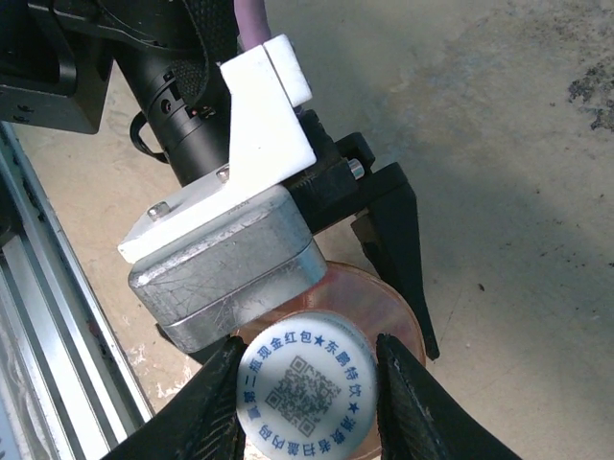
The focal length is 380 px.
1. Where along the depth axis is the white cap @ (305, 388), counting from the camera?
0.079 meters
2. If you measured from the camera, how much farther would the point at (516, 33) be than the point at (389, 424)?
0.199 meters
3. Camera-to-point at (152, 282) range?
0.080 meters
4. what's the real distance the point at (516, 33) to the white cap @ (305, 388)
0.313 meters
5. How far is it from the point at (359, 88) over to the point at (152, 282)?
0.266 meters
6. Give me the depth of the point at (539, 423).
0.218 meters
7. Tell me the distance between the camera and the point at (359, 88).
0.302 meters
